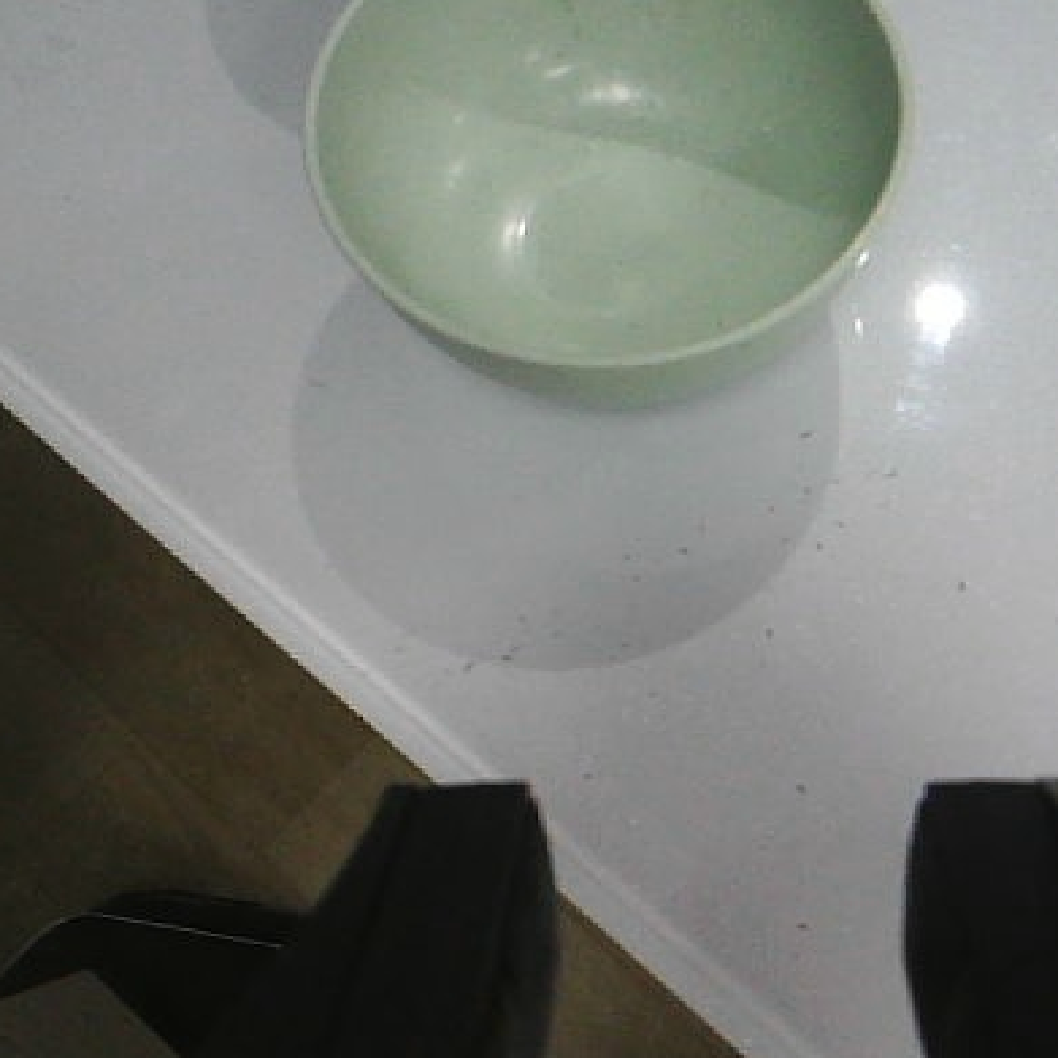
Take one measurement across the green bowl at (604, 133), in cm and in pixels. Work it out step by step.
Physical size ≈ 12.7 cm
Edge pixels: (307, 152), (897, 152)
Size in pixels = 897 - 307 = 590 px
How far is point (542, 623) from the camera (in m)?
0.31
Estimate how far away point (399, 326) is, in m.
0.35
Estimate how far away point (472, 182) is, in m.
0.34
